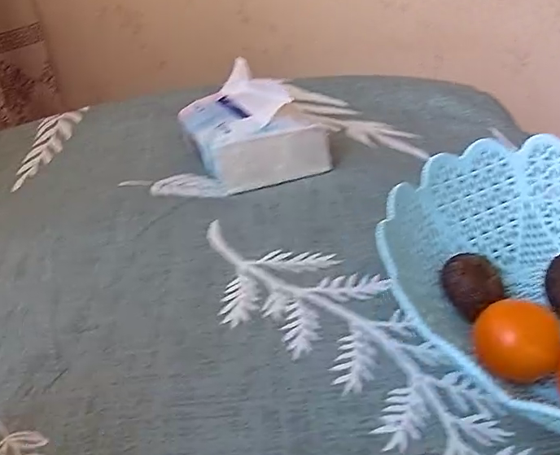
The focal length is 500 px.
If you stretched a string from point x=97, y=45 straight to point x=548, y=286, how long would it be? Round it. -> Around 1.16 m.
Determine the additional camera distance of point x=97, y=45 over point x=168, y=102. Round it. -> That's about 0.57 m.
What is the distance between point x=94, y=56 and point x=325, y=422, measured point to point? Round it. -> Just about 1.17 m.
